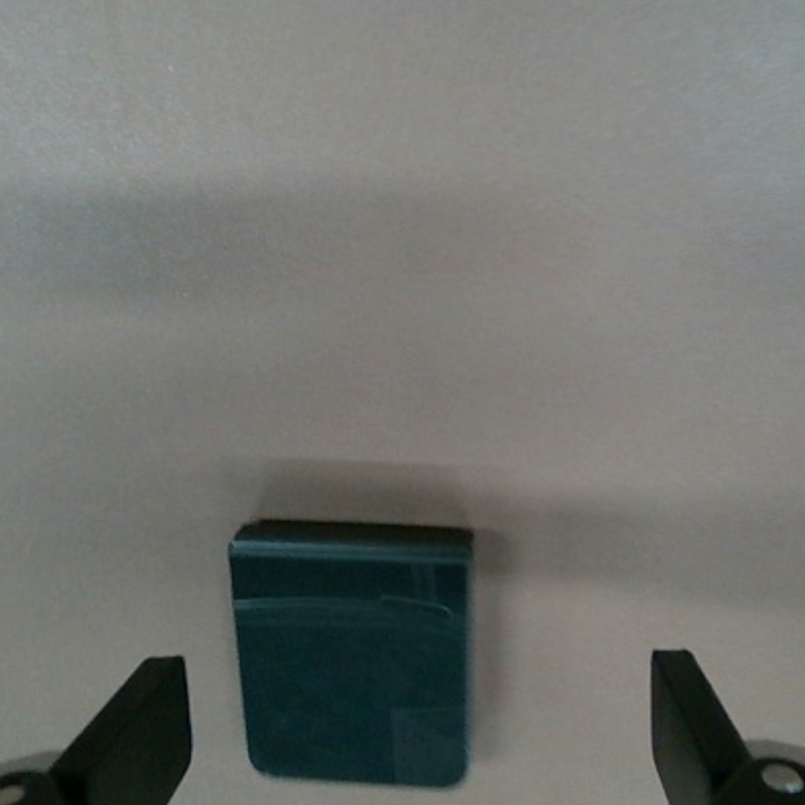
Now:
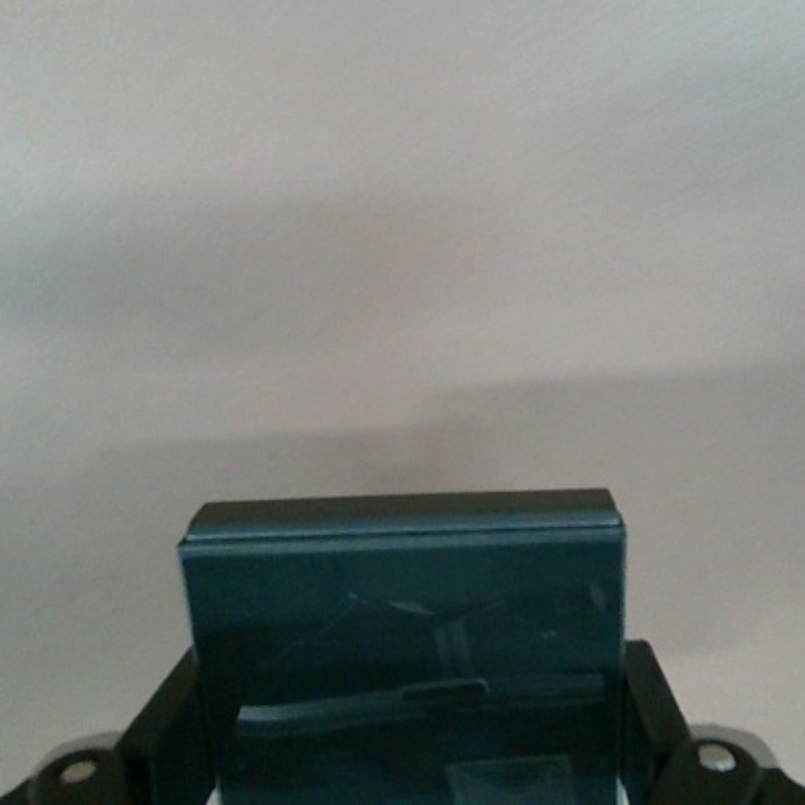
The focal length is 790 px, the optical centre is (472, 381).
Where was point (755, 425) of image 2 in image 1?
[781, 470]
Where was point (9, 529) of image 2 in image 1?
[101, 431]
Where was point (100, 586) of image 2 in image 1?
[167, 498]
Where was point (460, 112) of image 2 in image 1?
[566, 139]
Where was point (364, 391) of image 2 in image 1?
[433, 369]
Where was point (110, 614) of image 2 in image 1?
[170, 525]
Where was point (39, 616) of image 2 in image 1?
[109, 514]
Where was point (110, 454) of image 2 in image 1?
[201, 382]
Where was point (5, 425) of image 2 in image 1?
[117, 339]
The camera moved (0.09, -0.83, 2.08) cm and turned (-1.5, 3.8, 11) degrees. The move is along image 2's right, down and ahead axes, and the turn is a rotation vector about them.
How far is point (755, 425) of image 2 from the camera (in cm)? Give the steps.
Same point in image 1: (781, 470)
Lens distortion: small
With the camera's turn undone = (781, 470) rotated by (1.5, -3.8, -11) degrees = (731, 393)
Disparity in y = 393 - 425 = -32 px
Pixels from centre = 393 - 381 = 12 px
Depth = (focal length * move down - pixels from centre * move ahead) / disparity = (790 * (-0.83) - 12 * 2.08) / (-32) = (-655.7 - 24.96) / (-32) = -680.66 / (-32) = 21.3 cm
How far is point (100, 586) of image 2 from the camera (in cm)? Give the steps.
Same point in image 1: (167, 498)
Lens distortion: small
With the camera's turn undone = (167, 498) rotated by (1.5, -3.8, -11) degrees = (134, 542)
Disparity in y = 542 - 586 = -44 px
Pixels from centre = 542 - 381 = 161 px
Depth = (focal length * move down - pixels from centre * move ahead) / disparity = (790 * (-0.83) - 161 * 2.08) / (-44) = (-655.7 - 334.88) / (-44) = -990.58 / (-44) = 22.5 cm
